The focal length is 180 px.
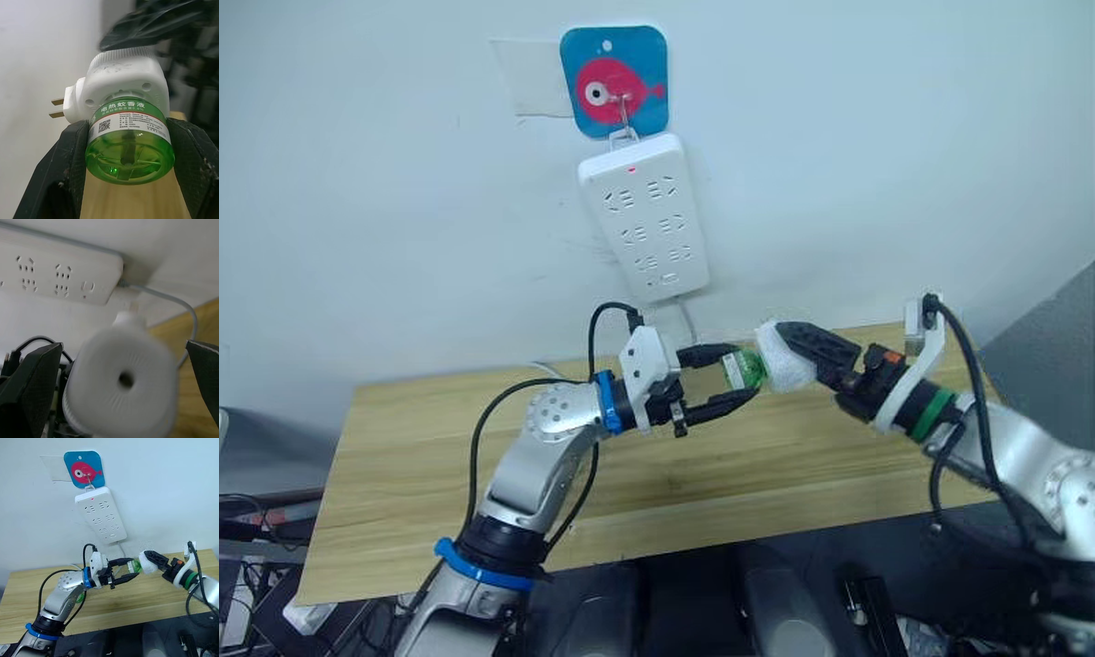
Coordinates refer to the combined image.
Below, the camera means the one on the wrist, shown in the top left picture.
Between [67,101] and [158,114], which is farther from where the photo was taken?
[67,101]

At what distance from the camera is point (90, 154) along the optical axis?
0.079 m

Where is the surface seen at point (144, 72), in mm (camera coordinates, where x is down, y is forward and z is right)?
(-20, 94, 18)

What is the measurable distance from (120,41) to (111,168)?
0.067 meters

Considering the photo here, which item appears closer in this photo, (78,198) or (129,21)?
(78,198)

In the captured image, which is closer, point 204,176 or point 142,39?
point 204,176

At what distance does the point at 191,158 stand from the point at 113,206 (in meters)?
0.286

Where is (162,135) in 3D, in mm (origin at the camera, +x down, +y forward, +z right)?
(11, 78, 23)

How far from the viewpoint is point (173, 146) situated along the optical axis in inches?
3.37

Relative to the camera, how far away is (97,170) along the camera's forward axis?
86mm

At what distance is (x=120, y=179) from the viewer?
0.090 m

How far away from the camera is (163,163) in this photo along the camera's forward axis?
0.081 meters

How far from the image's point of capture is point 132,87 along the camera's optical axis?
9.6 centimetres

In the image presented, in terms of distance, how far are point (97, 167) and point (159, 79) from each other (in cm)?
5.6

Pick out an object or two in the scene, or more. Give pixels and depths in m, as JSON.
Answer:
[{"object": "green liquid bottle", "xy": [128, 145], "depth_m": 0.074}]

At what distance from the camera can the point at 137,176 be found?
89 mm

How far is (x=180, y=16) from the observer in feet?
0.317

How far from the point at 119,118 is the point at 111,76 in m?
0.028
